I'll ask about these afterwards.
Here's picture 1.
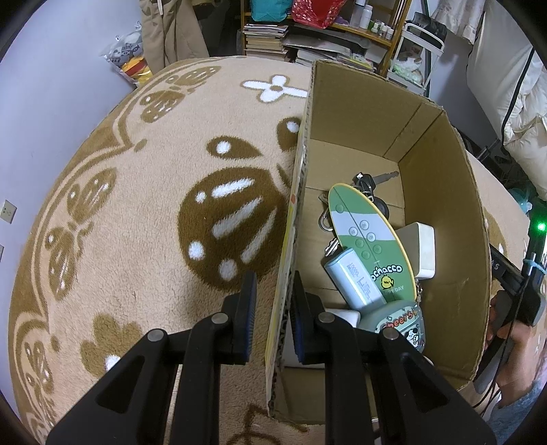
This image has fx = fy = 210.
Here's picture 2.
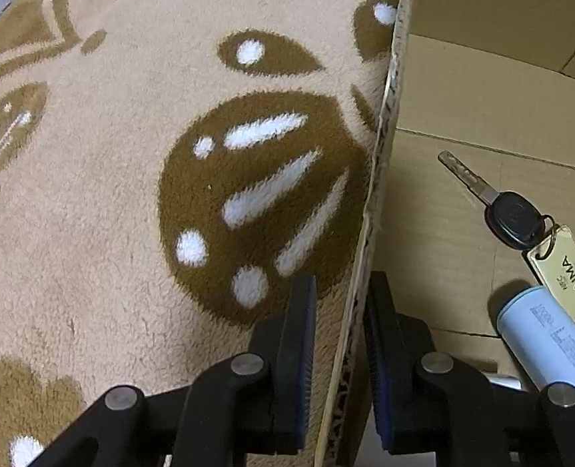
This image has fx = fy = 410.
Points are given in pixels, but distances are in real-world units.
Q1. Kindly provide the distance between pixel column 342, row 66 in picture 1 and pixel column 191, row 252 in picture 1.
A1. ~21.6 centimeters.

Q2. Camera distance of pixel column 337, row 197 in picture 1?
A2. ~17.0 centimeters.

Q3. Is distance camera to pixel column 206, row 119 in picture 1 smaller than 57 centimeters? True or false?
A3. True.

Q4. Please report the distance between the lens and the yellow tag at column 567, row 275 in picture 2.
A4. ~17.3 centimeters.

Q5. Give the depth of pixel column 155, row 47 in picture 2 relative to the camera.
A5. ~24.1 centimeters.

